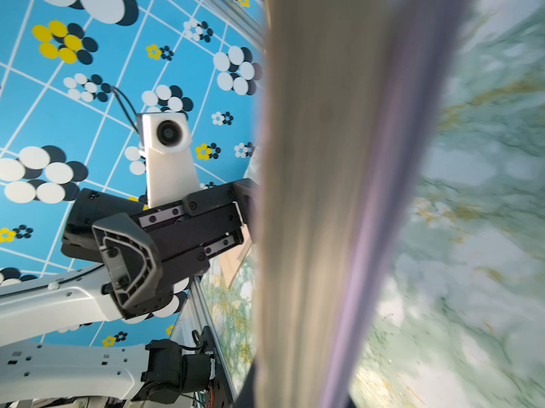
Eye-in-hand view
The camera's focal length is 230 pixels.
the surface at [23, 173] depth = 0.547 m
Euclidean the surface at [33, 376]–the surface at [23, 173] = 0.425 m
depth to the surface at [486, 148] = 0.222 m
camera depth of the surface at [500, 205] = 0.201 m
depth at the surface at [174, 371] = 0.448 m
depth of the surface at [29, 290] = 0.277 m
